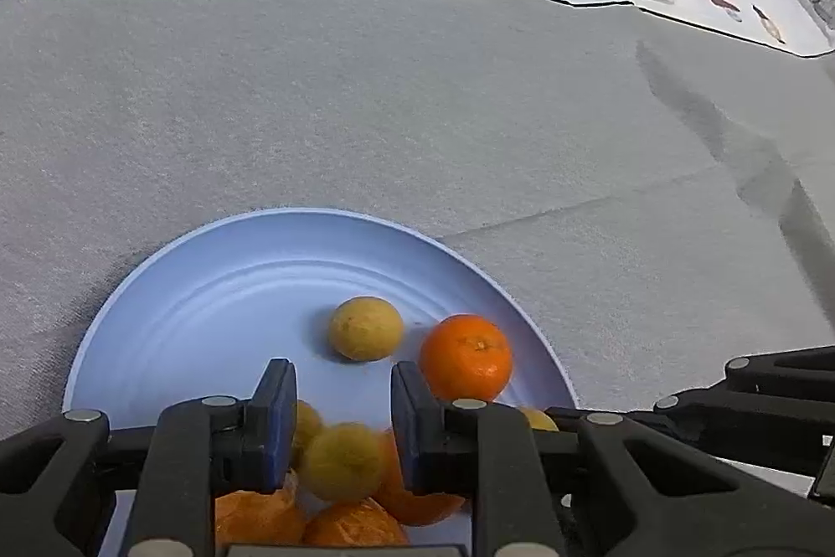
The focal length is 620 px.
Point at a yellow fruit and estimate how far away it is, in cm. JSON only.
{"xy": [366, 327], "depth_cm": 23.7}
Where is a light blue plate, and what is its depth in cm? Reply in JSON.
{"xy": [240, 293], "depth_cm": 24.5}
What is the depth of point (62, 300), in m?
0.224
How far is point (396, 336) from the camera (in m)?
0.242
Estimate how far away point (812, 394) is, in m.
0.137
